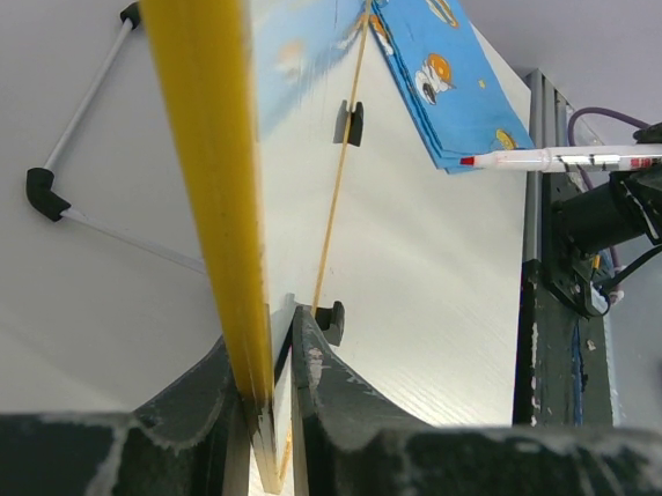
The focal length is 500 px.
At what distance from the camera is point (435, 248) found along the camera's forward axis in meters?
0.405

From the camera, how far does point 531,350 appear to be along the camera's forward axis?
0.438 meters

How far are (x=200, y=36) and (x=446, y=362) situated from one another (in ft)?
1.119

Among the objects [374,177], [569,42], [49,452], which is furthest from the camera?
[569,42]

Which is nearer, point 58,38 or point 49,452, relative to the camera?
point 49,452

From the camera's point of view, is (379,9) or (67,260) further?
(379,9)

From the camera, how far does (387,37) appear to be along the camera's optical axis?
0.476m

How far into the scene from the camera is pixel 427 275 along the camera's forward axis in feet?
1.255

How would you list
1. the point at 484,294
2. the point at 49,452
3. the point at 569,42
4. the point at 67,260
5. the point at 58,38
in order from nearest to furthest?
the point at 49,452 < the point at 67,260 < the point at 58,38 < the point at 484,294 < the point at 569,42

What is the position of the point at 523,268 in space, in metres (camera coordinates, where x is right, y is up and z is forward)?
(0.181, -0.020, 0.496)

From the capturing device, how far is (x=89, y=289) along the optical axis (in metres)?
0.213

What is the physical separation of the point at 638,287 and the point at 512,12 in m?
0.398

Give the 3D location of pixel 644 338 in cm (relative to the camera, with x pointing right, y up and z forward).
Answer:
(35.8, -10.5, 61.2)

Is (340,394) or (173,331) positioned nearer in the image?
(340,394)

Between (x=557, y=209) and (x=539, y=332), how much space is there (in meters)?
0.160

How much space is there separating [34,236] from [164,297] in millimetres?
65

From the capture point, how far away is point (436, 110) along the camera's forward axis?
48.1 cm

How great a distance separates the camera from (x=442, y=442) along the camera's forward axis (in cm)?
3.3

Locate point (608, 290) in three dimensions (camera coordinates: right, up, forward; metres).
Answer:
(0.298, -0.047, 0.574)

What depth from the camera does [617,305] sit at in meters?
0.601

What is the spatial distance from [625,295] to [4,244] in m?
0.651

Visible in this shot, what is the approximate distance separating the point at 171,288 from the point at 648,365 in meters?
0.563

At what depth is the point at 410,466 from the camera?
3.2cm
